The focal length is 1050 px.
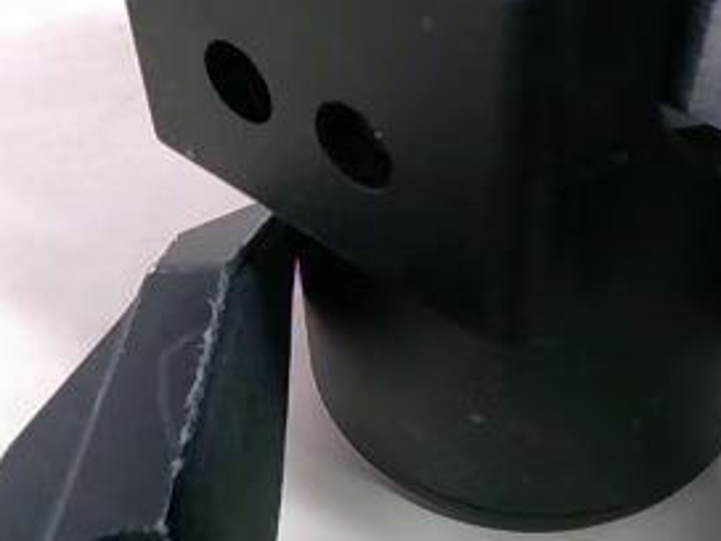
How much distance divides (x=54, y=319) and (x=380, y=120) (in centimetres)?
6.5

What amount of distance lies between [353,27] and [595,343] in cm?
3.1

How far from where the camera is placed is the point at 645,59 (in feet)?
0.191

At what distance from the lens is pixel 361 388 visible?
3.52 inches

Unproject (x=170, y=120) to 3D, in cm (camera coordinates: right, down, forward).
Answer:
(-1.4, -1.1, 7.8)

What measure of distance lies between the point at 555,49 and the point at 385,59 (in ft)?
0.035

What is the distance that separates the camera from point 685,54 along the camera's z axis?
0.058 meters

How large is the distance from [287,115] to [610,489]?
0.157 ft

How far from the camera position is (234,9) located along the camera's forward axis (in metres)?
0.066

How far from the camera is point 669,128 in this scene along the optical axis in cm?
6.2

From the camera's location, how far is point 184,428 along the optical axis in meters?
0.064

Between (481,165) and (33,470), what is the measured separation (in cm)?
3.3

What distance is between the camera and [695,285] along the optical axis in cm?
7.4

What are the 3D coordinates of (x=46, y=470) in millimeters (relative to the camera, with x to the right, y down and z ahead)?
(-19, 12, 66)

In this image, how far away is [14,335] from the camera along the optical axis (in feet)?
0.376

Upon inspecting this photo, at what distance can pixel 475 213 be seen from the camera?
0.201 feet

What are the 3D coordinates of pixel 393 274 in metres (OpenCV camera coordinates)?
(0.002, 0.000, 0.070)

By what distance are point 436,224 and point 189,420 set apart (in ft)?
0.063
